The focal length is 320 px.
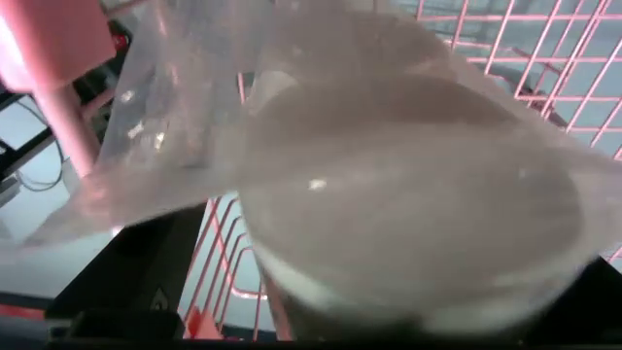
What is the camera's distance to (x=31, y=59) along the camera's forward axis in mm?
90

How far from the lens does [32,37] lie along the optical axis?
0.09 meters

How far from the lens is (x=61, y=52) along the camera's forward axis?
9.5 cm
